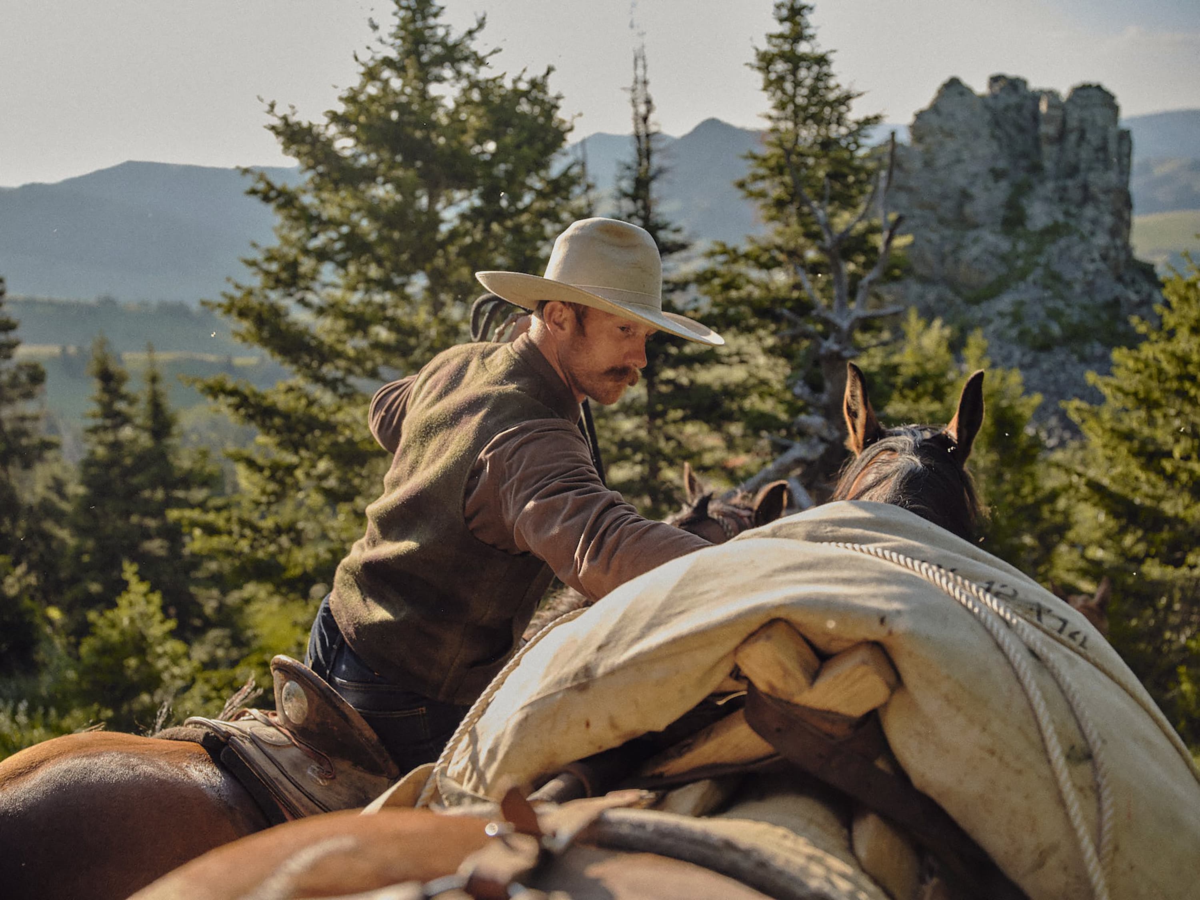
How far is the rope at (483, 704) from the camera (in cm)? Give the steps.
Edges: (574, 609), (413, 807)
Physical size ≈ 43.8 cm
Apparent size = √((574 − 413)² + (807 − 609)²) = 255 px
Focal length ≈ 820 px
Distance from the camera = focal length × physical size ÷ apparent size = 820 × 43.8 ÷ 255 = 140.8 cm
